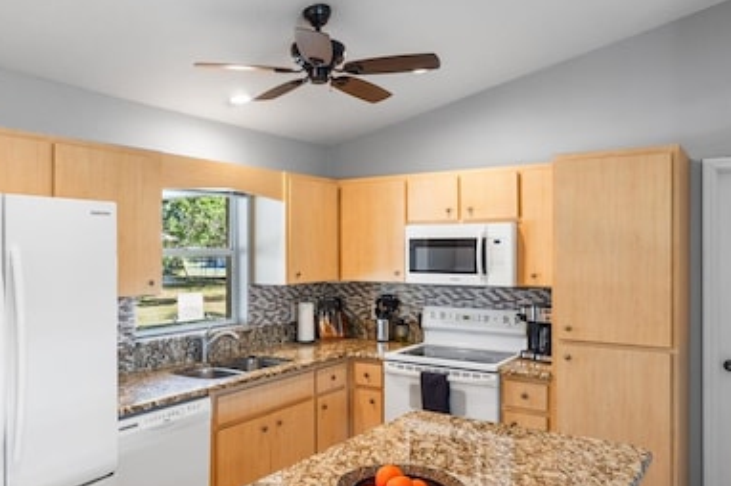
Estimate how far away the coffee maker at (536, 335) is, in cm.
400.0
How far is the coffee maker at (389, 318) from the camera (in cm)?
476.2
